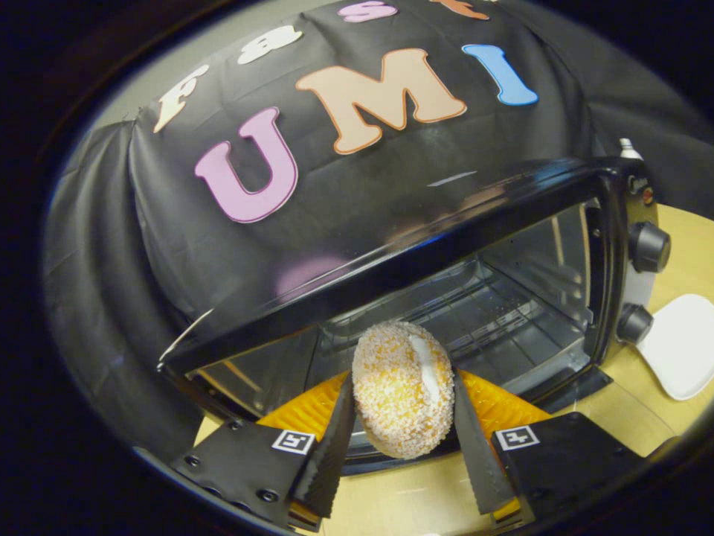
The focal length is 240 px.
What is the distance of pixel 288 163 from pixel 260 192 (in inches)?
4.14

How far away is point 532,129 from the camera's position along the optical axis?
1.441 ft

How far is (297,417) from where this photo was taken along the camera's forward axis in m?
0.085

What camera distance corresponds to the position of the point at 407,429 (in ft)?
0.288

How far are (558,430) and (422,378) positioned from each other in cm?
7.0

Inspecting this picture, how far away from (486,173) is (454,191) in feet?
0.359

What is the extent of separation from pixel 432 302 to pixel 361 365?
0.192m

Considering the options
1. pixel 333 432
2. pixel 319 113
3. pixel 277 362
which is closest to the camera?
pixel 333 432

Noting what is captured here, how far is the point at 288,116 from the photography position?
0.475 m

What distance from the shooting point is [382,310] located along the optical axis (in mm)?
308

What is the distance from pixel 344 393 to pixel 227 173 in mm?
653

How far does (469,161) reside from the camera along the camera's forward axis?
0.495m

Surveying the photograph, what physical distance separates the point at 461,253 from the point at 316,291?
4.3cm

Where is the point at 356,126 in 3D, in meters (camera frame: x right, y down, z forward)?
(-0.020, -0.377, 0.479)

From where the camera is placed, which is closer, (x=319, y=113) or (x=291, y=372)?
(x=291, y=372)

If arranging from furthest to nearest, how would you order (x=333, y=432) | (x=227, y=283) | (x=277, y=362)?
(x=227, y=283), (x=277, y=362), (x=333, y=432)

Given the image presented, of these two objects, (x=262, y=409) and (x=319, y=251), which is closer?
(x=262, y=409)

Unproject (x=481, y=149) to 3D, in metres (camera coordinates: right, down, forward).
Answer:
(0.290, -0.347, 0.481)

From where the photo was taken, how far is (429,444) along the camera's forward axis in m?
0.085

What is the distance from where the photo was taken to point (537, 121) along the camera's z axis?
1.398 feet

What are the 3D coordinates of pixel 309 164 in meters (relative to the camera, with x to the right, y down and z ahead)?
(-0.123, -0.275, 0.518)

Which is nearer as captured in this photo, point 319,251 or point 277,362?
point 277,362

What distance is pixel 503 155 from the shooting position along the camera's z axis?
481mm
